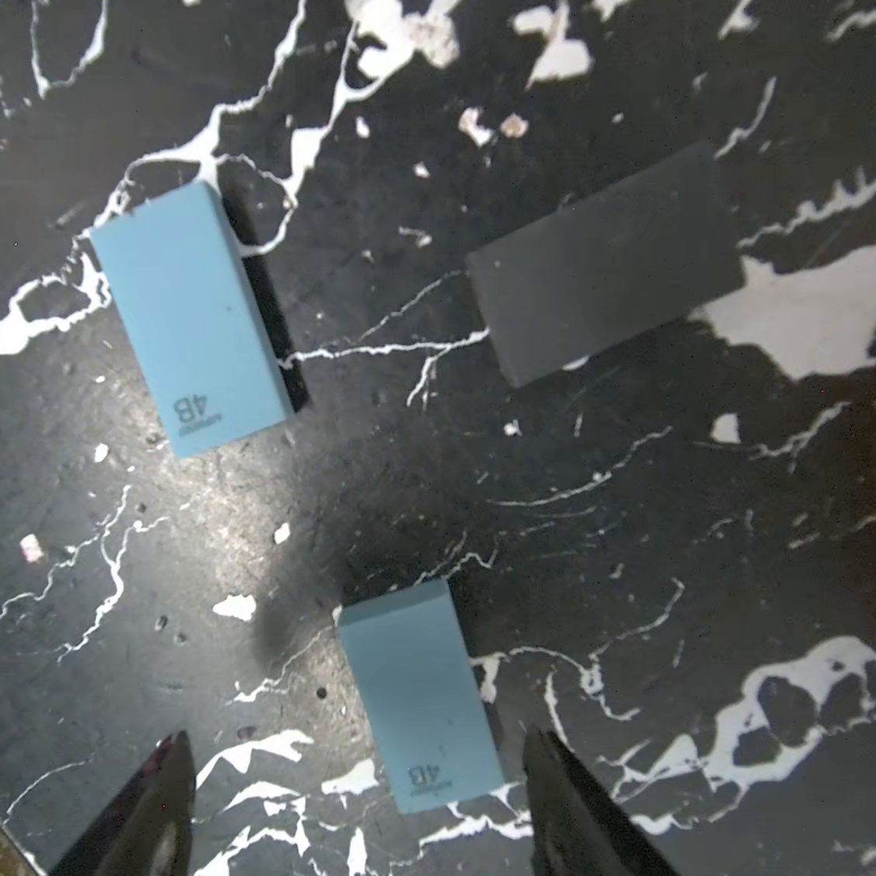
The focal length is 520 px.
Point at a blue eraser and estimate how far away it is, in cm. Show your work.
Location: (170, 249)
Edge pixels: (131, 342), (252, 295)
Span in pixels = sqrt((252 - 131)^2 + (342 - 295)^2) = 130 px
Actual span: about 2.5 cm
Depth = focal length * actual span / span in pixels = 520 * 2.5 / 130 = 10.0 cm
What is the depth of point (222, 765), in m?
0.128
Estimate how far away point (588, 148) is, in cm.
9.9
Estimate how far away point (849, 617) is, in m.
0.111
